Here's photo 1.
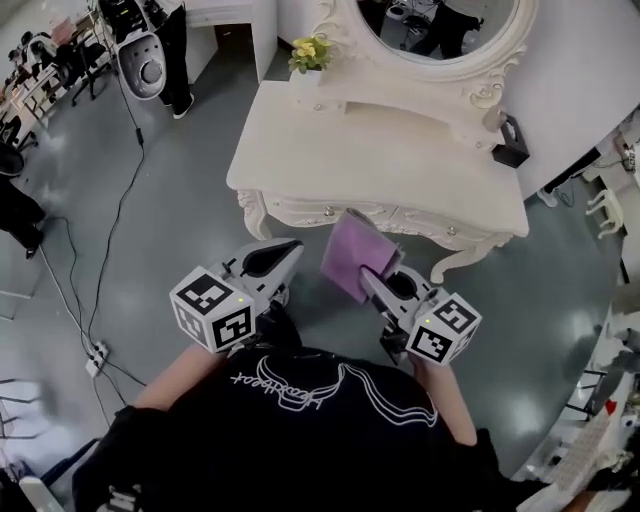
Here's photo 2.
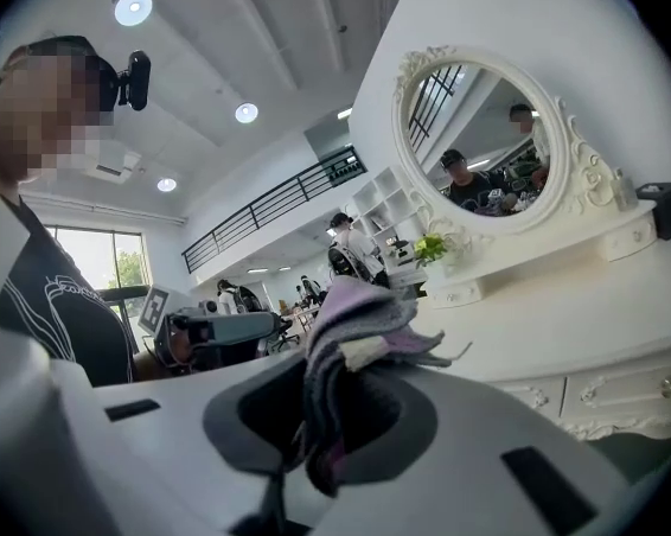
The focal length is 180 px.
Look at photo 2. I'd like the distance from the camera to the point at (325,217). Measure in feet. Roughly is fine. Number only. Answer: 13
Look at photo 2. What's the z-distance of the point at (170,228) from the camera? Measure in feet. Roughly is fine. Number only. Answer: 13
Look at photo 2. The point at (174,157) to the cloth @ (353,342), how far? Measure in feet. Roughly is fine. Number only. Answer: 18
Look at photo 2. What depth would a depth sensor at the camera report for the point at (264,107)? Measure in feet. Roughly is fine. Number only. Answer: 10
